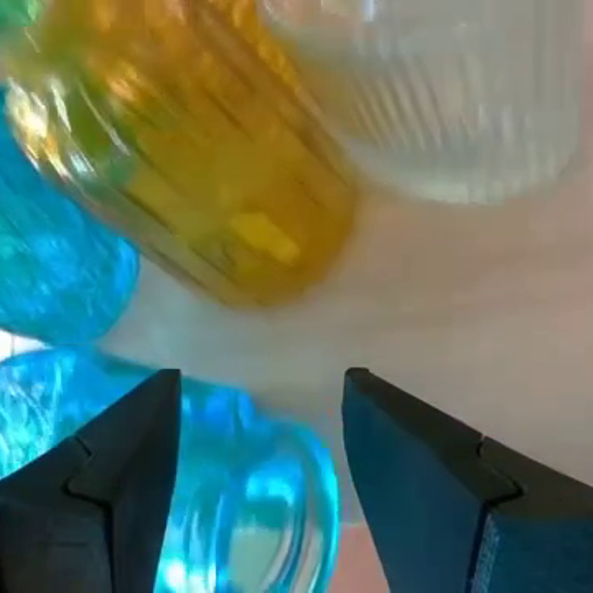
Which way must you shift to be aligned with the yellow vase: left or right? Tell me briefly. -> Left, that's it.
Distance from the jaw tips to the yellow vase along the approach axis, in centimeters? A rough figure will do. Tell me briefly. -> Roughly 2 centimetres.
